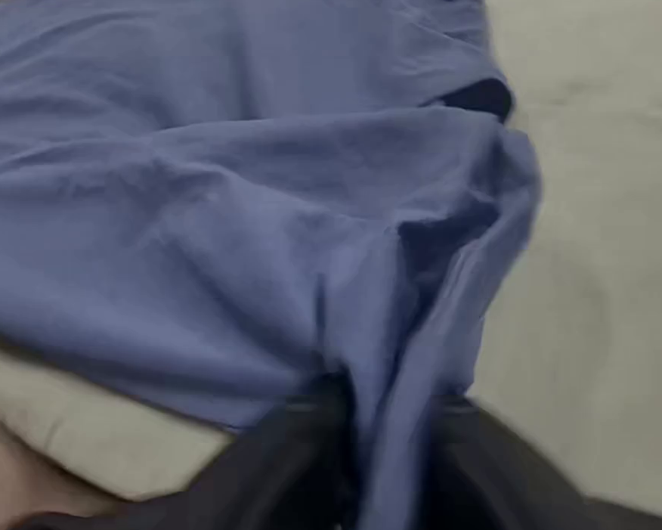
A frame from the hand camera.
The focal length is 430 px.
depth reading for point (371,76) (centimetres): 21.3
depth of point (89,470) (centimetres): 14.9
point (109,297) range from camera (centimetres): 14.9
